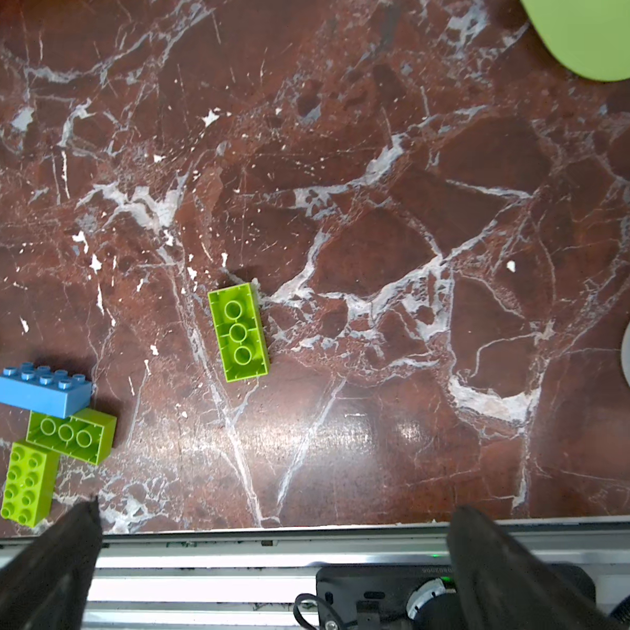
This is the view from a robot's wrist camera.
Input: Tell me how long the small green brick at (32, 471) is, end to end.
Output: 0.07 m
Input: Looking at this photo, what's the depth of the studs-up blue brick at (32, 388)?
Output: 0.27 m
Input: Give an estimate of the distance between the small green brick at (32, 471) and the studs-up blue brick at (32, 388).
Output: 0.07 m
